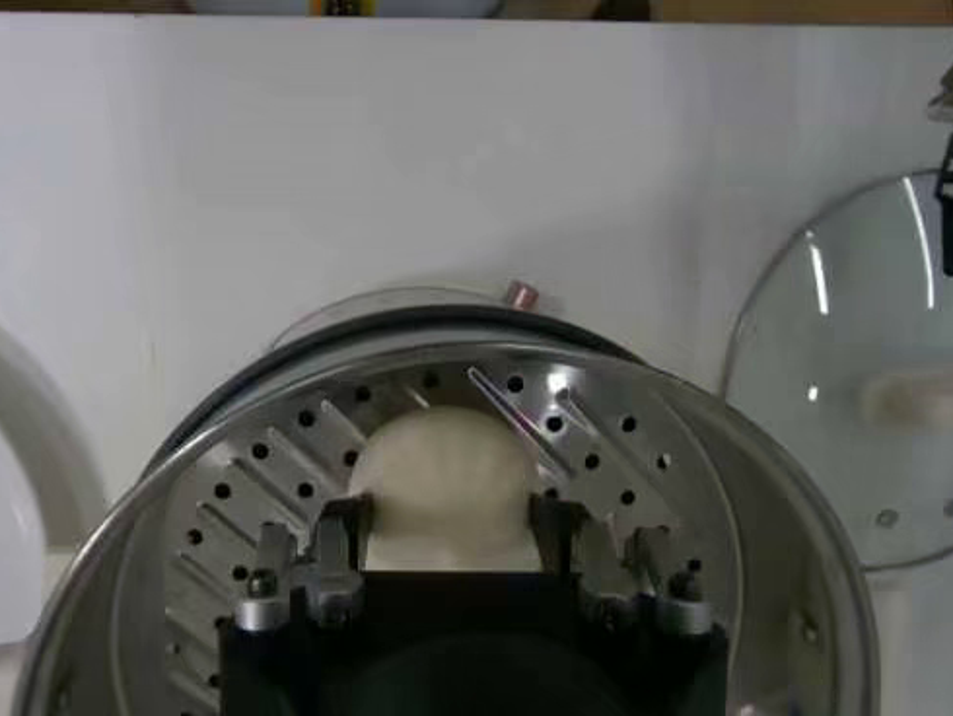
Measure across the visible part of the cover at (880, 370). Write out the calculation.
Actual size: about 27.8 cm
Opposite edges: (880, 181), (880, 569)
Size in pixels = 569 - 181 = 388 px
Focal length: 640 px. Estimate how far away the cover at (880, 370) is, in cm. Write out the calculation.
Depth = focal length * actual size / size in pixels = 640 * 27.8 / 388 = 45.9 cm
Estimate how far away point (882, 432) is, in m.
0.44
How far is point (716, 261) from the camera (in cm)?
40.8
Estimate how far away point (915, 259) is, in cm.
42.3
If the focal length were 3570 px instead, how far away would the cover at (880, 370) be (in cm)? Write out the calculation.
Depth = focal length * actual size / size in pixels = 3570 * 27.8 / 388 = 255.8 cm
